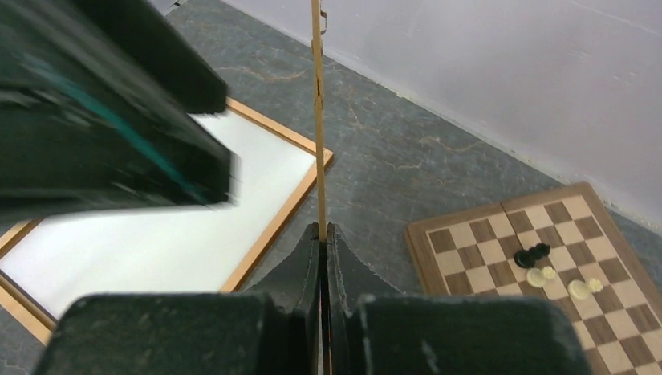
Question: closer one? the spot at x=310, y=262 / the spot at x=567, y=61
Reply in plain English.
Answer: Looking at the spot at x=310, y=262 and the spot at x=567, y=61, what sits nearer the lens is the spot at x=310, y=262.

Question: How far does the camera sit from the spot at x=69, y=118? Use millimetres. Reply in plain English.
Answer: The distance between the lens and the spot at x=69, y=118 is 63 mm.

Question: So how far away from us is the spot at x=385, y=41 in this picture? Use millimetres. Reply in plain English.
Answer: From the lens, the spot at x=385, y=41 is about 574 mm away.

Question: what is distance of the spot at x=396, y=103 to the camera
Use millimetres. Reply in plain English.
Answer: The camera is separated from the spot at x=396, y=103 by 616 mm.

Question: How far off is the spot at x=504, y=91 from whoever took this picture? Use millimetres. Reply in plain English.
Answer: The spot at x=504, y=91 is at a depth of 511 mm.

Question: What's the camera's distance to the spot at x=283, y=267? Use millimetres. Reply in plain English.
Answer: In camera coordinates, the spot at x=283, y=267 has a depth of 95 mm.

